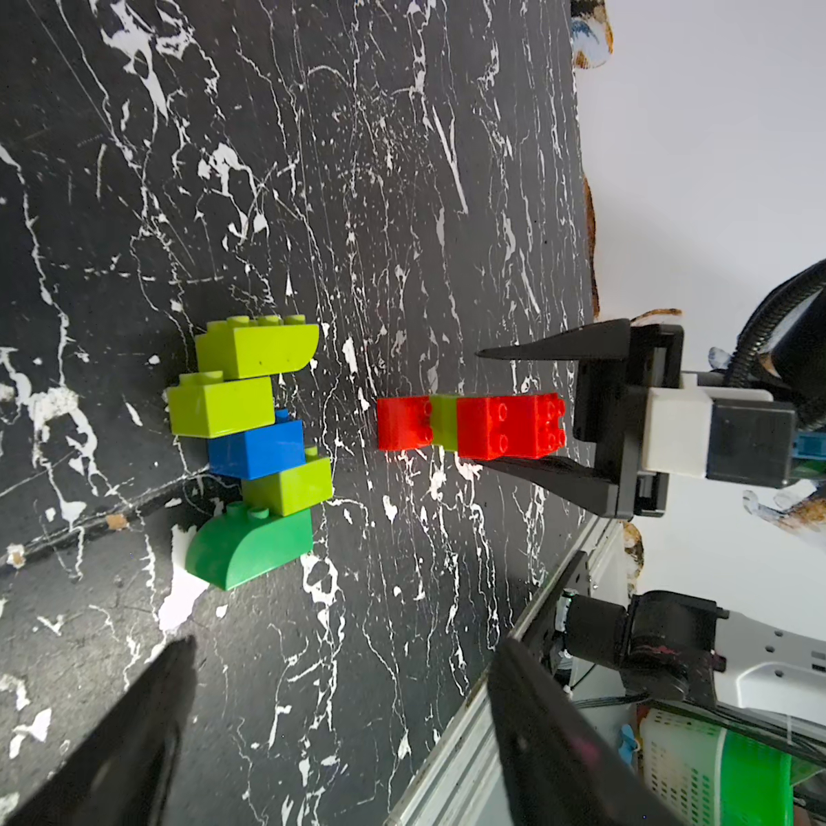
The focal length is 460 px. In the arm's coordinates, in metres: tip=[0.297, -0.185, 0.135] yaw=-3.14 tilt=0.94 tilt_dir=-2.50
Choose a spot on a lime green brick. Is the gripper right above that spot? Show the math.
Lime green brick: pixel (267, 345)
Spot straight below the gripper: (111, 553)
Gap right in the picture ≈ 0.047 m
Gap up in the picture ≈ 0.077 m
Picture right, in the arm's axes = (cos(yaw), sin(yaw)) = (cos(-3.14), sin(-3.14)) = (-1.000, -0.002)
Picture up, in the arm's axes = (-sin(yaw), cos(yaw)) = (0.002, -1.000)
Move = gap right * picture right + gap up * picture up = 0.047 * (-1.000, -0.002) + 0.077 * (0.002, -1.000) = (-0.047, -0.077) m
Target = tip + move = (0.297, -0.185) + (-0.047, -0.077) = (0.250, -0.262) m
Length of the move = sqrt((-0.047)^2 + (-0.077)^2) = 0.090 m
Lined up (within 0.02 m)? 0.090 >= 0.02, so no
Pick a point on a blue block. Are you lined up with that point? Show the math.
Blue block: pixel (248, 454)
Spot straight below the gripper: (111, 553)
Gap right in the picture ≈ 0.039 m
Gap up in the picture ≈ 0.035 m
Picture right, in the arm's axes = (cos(yaw), sin(yaw)) = (cos(-3.14), sin(-3.14)) = (-1.000, -0.002)
Picture up, in the arm's axes = (-sin(yaw), cos(yaw)) = (0.002, -1.000)
Move = gap right * picture right + gap up * picture up = 0.039 * (-1.000, -0.002) + 0.035 * (0.002, -1.000) = (-0.039, -0.035) m
Target = tip + move = (0.297, -0.185) + (-0.039, -0.035) = (0.258, -0.220) m
Length of the move = sqrt((-0.039)^2 + (-0.035)^2) = 0.052 m
Lined up (within 0.02 m)? 0.052 >= 0.02, so no
